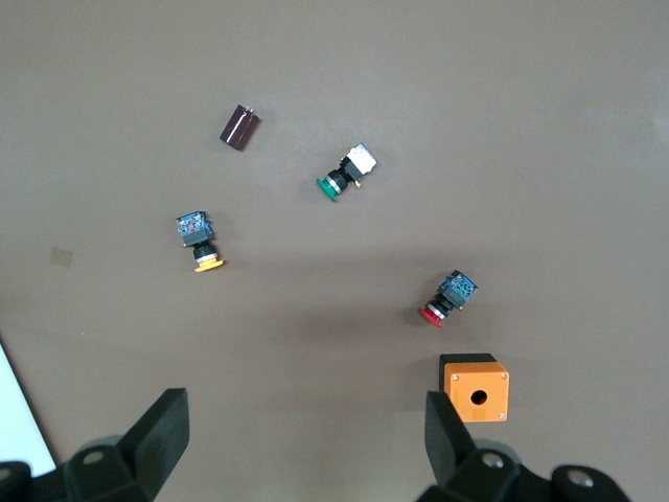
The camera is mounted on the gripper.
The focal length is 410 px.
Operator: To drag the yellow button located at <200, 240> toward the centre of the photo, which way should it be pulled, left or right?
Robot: right
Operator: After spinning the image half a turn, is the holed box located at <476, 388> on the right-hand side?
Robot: no
